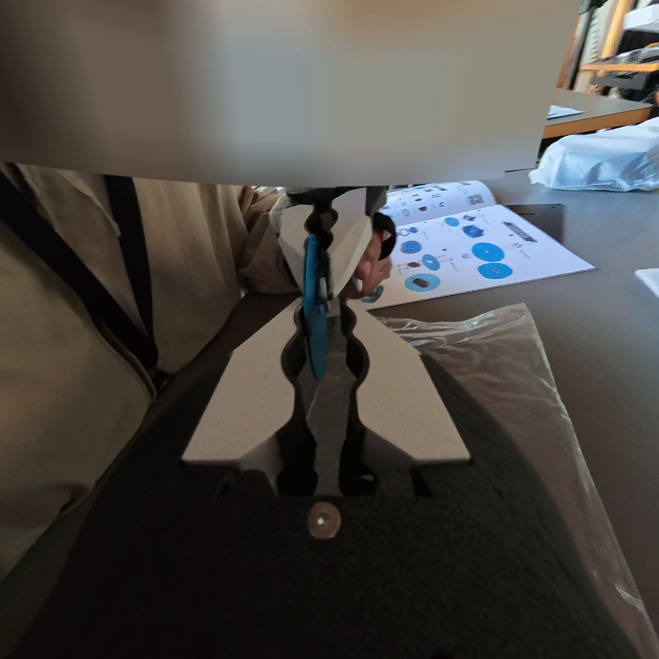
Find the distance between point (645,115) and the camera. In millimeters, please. 712
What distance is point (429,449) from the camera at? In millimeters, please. 65
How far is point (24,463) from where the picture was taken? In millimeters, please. 166
